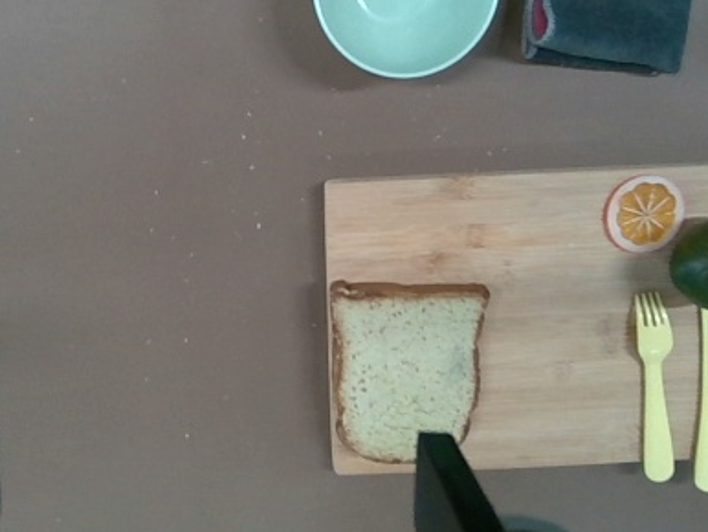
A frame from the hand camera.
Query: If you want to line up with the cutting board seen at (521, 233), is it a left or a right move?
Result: Right
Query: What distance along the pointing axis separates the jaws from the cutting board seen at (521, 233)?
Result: 356 millimetres
